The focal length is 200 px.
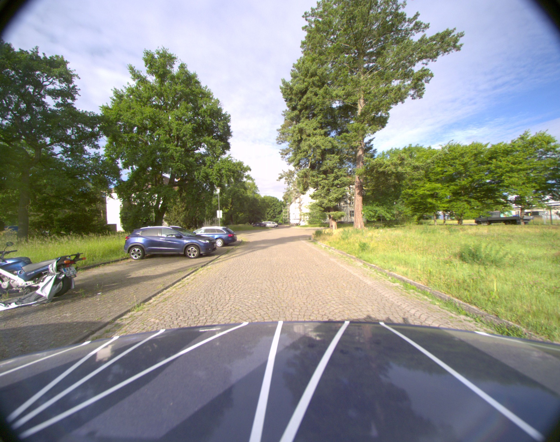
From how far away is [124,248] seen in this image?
9243 mm

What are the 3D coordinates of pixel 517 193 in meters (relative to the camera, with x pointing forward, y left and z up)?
(18.67, -22.50, 2.79)

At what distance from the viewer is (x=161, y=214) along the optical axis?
2913 cm

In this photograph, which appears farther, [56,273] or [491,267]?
[491,267]

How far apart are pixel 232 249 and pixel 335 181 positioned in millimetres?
13974

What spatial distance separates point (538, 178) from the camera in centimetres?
1873

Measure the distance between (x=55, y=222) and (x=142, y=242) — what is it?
27332mm

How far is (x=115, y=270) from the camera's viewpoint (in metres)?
7.95

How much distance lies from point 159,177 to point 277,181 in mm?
21804

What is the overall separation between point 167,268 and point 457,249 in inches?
475

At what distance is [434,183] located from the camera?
25061mm

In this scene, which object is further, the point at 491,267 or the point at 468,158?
the point at 468,158

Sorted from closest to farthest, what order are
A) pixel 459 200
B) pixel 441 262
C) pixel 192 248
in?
pixel 441 262 < pixel 192 248 < pixel 459 200

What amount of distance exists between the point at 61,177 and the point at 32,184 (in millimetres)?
5439

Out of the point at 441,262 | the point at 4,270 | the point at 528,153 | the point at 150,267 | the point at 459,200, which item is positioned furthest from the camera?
the point at 459,200

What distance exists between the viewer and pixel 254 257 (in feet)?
31.9

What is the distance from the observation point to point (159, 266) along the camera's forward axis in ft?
27.8

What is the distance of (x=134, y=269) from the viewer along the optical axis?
7996 mm

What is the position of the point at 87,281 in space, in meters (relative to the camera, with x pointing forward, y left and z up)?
(6.41, 6.31, -1.89)

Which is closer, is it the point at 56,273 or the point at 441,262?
the point at 56,273

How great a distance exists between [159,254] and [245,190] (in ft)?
183

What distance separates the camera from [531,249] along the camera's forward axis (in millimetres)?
7864

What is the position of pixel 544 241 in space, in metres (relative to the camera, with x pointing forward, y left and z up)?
(9.24, -12.38, -0.86)
